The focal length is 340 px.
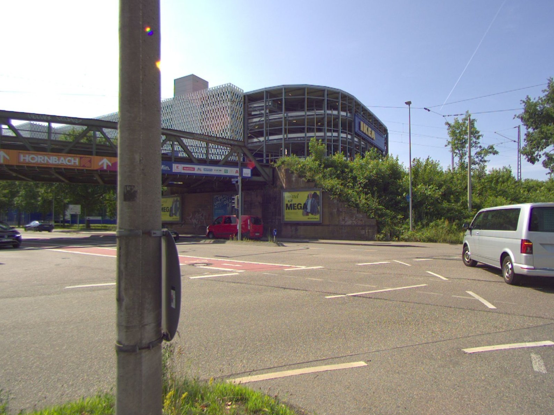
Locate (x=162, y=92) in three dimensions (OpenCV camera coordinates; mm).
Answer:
(-592, -571, 1807)

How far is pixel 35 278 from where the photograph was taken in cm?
928

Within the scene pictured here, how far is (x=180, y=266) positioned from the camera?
11.6 m

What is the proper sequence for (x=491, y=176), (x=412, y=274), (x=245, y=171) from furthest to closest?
(x=491, y=176) → (x=245, y=171) → (x=412, y=274)

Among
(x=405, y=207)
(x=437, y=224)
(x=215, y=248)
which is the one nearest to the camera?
(x=215, y=248)

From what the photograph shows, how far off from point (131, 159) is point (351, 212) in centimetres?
2660

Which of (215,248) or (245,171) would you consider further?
(245,171)

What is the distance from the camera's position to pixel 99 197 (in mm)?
57359

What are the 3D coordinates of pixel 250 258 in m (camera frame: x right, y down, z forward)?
(-1.05, 1.93, 13.59)

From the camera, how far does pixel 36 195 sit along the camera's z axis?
62.1 m

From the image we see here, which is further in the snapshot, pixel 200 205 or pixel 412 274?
pixel 200 205

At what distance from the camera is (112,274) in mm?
9895

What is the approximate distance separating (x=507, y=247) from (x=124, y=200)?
30.2 feet

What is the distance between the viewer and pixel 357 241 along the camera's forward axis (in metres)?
24.0

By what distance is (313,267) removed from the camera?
10831mm

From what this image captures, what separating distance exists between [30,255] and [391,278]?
1454cm

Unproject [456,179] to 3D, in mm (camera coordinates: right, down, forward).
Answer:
(17497, -2605, 33045)

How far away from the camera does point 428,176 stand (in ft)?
103

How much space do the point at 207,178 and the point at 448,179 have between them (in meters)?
24.8

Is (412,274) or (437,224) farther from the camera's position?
(437,224)

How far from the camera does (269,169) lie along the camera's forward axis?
32.6 metres

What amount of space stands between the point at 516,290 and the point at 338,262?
5.64 m

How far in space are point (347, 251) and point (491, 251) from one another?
7.38 m
